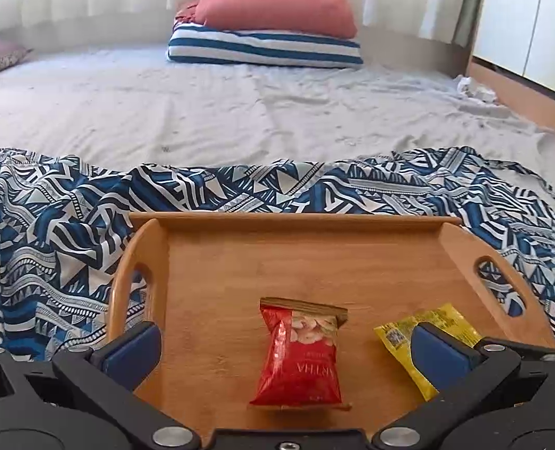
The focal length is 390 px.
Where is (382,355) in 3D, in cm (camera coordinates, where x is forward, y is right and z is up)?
(27.7, 7.9, -10.0)

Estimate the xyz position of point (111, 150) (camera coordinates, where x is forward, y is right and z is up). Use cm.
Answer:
(52.8, -24.4, 11.0)

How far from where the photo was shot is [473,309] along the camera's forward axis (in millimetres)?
328

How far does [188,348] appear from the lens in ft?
0.866

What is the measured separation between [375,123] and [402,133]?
6.6 cm

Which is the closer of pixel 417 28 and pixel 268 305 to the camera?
pixel 268 305

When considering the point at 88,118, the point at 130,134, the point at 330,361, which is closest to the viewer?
the point at 330,361

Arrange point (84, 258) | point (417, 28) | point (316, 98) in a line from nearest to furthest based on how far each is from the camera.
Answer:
point (84, 258) < point (316, 98) < point (417, 28)

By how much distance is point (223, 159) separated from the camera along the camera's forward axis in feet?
1.748

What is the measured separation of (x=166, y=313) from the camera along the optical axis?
11.36 inches

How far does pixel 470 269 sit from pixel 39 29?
5.515 feet

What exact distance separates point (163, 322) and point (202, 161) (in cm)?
29.6

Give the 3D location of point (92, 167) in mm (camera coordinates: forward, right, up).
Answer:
(477, -250, 79)

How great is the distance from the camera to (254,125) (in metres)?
0.662

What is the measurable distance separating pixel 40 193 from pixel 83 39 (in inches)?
49.27

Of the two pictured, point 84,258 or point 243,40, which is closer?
point 84,258

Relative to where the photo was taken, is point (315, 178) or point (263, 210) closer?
point (263, 210)

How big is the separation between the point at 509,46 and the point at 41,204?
1.502m

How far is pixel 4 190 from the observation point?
1.207 ft

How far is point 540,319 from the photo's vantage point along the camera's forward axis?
0.933 feet

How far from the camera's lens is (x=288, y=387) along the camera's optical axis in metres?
0.217

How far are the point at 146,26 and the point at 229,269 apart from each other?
1.368 meters

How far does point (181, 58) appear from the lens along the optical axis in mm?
1087
